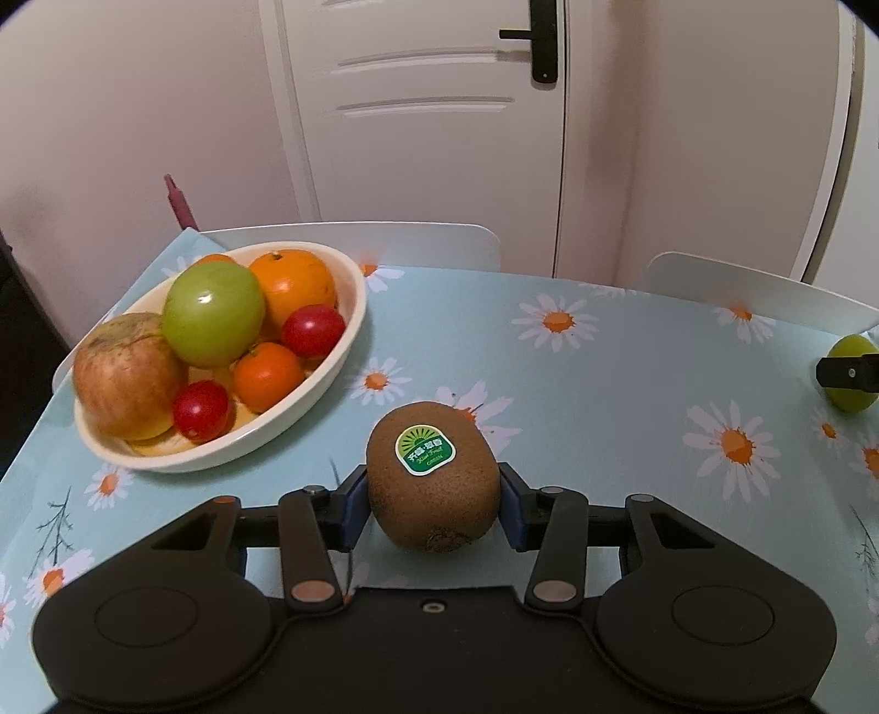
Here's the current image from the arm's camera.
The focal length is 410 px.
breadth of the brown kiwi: 0.042 m
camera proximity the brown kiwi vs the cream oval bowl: the brown kiwi
